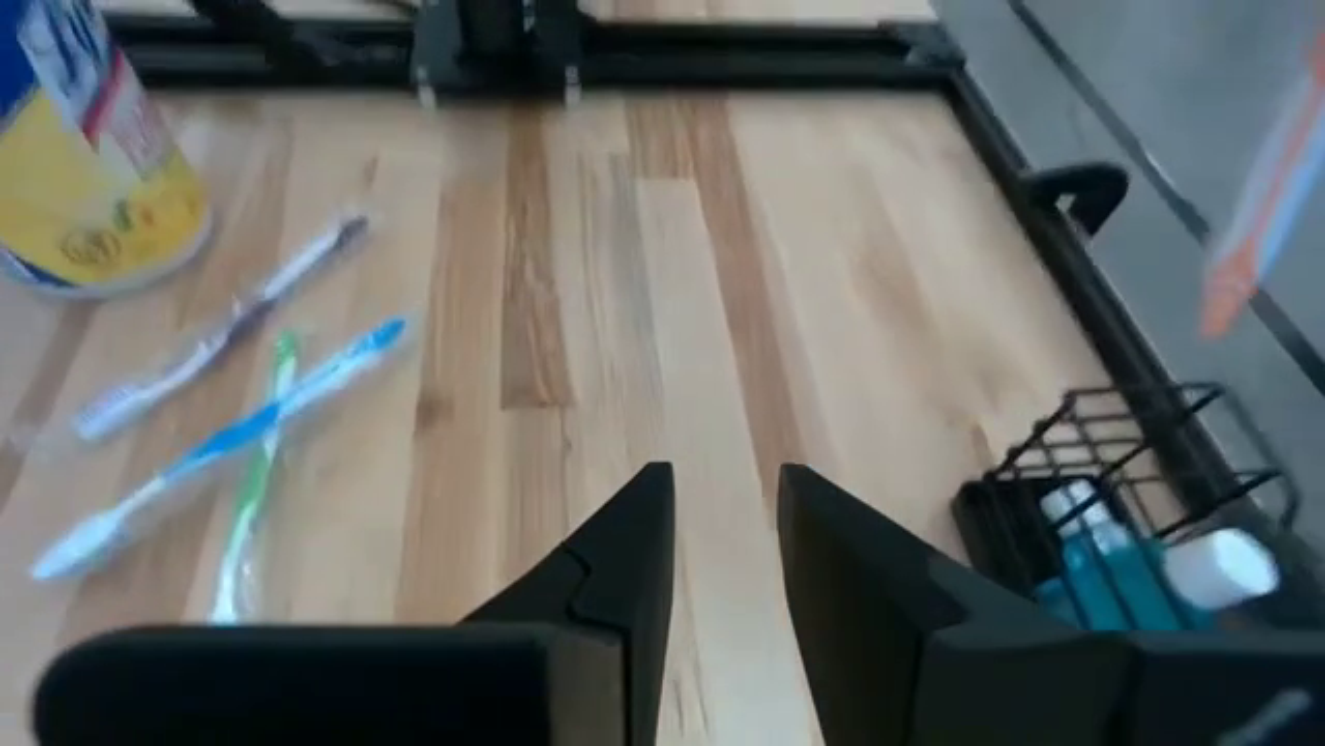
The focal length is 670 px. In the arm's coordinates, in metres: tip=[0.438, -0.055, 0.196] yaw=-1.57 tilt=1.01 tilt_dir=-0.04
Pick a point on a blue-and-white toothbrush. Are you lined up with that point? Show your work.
Blue-and-white toothbrush: at (104, 535)
Where the gripper would land if lowered vertically: (647, 725)
Error right in the image ≈ -0.233 m
Error up in the image ≈ 0.063 m
Image right, in the arm's axes = (cos(yaw), sin(yaw)) = (cos(-1.57), sin(-1.57)) = (0.001, -1.000)
Image up, in the arm's axes = (-sin(yaw), cos(yaw)) = (1.000, 0.001)
Move = error right × image right + error up × image up = -0.233 × (0.001, -1.000) + 0.063 × (1.000, 0.001) = (0.063, 0.233) m
Goal = tip + move = (0.438, -0.055) + (0.063, 0.233) = (0.501, 0.178) m
Length of the move = √(0.063² + 0.233²) = 0.241 m
Lined up (within 0.02 m)? 0.241 ≥ 0.02, so no
